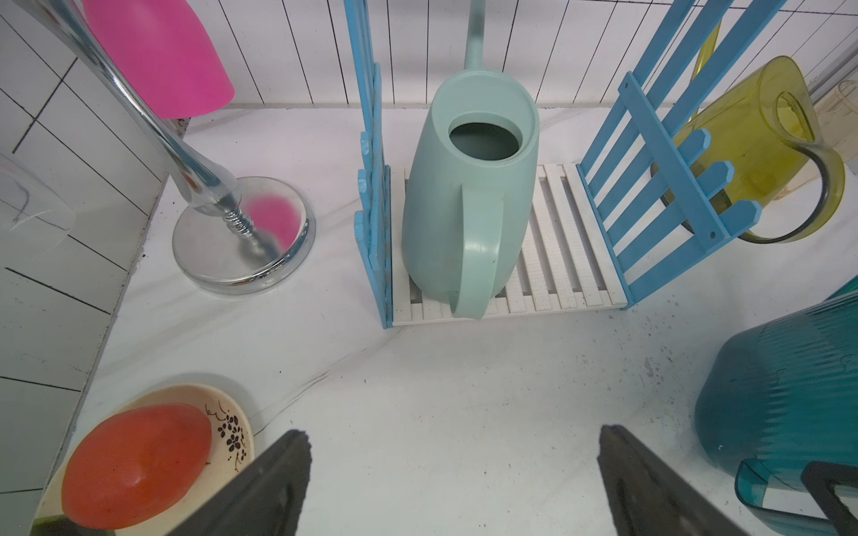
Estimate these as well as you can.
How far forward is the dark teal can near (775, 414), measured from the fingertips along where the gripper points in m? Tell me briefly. About 0.107m.
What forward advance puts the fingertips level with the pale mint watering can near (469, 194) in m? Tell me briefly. Roughly 0.139m.
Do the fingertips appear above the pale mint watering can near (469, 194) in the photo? No.
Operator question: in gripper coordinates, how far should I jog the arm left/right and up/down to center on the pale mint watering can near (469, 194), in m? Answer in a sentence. The gripper should go 0.020m right and 0.038m up.
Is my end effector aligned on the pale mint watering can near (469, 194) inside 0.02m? no
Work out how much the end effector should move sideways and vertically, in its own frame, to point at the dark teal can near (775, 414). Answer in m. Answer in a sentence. You'd move 0.279m right and 0.126m down.
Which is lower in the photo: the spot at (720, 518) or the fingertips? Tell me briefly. In the photo, the spot at (720, 518) appears lower than the fingertips.
